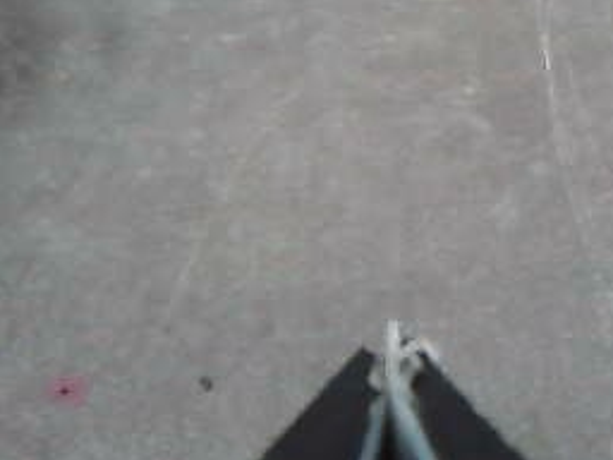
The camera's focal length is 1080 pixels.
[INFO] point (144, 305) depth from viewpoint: 315 millimeters
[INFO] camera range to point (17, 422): 283 millimeters
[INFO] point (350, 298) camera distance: 311 millimeters
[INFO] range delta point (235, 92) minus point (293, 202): 57 millimeters
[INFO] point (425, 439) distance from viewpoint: 103 millimeters
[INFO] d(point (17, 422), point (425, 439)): 200 millimeters
